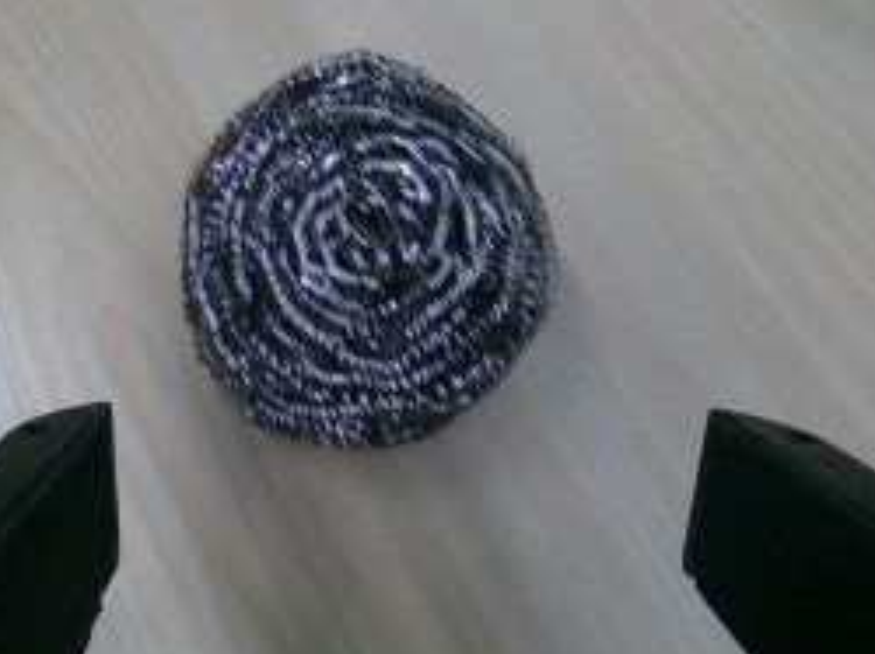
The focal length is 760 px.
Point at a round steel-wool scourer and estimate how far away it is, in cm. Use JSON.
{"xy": [369, 246], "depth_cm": 11.3}
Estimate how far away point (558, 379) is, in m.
0.147
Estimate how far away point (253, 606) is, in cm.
14.0
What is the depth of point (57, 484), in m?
0.078
